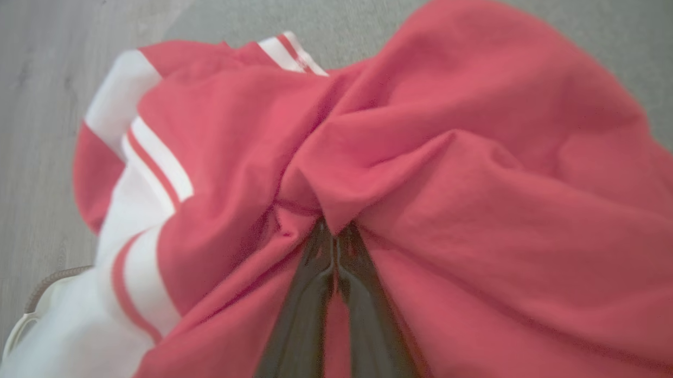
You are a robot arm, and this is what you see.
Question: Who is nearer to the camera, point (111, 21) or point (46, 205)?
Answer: Point (46, 205).

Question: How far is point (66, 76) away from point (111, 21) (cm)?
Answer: 18.3 cm.

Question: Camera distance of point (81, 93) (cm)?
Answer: 63.3 cm.

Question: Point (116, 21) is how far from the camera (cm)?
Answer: 67.1 cm.

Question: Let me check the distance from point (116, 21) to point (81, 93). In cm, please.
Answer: 21.0 cm.

